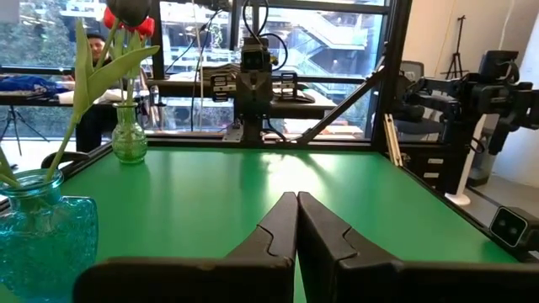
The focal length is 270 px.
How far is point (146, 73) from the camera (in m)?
1.11
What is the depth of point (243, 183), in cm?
55.0
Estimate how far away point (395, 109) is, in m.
0.77
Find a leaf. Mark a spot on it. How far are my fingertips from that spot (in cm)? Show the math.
Where the fingertips would meet: at (297, 201), depth: about 11.0 cm
Leaf: at (107, 75), depth: about 26.1 cm
Forward = object depth - fingertip depth = 26.1 - 11.0 = 15.1 cm
Right of the fingertips: about -16.9 cm
Down from the fingertips: about -9.5 cm
Straight-line distance = sqrt(forward^2 + right^2 + down^2) = sqrt(15.1^2 + (-16.9)^2 + (-9.5)^2) = 24.6 cm
